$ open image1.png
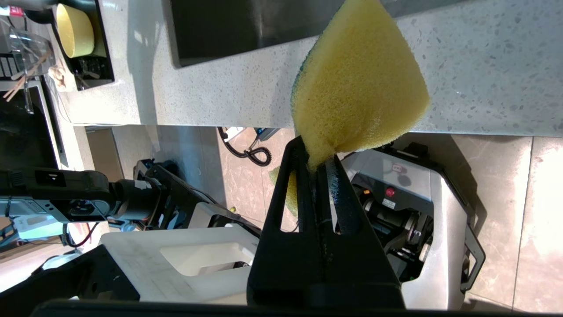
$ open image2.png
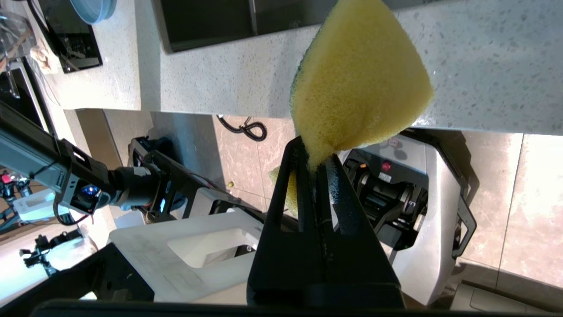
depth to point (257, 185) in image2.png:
189.6 cm.
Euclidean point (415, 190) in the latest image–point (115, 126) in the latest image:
328.5 cm.
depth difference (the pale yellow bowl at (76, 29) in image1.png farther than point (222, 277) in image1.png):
35.5 cm.
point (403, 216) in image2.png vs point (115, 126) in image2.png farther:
Point (115, 126) in image2.png.
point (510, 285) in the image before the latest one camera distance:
100.0 cm.
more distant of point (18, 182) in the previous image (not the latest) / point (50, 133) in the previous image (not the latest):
Point (50, 133) in the previous image (not the latest).
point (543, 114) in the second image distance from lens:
19.7 cm.
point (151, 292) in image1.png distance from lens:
25.6 cm.
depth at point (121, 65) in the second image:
61.5 cm.
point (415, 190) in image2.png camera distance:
101.7 cm.
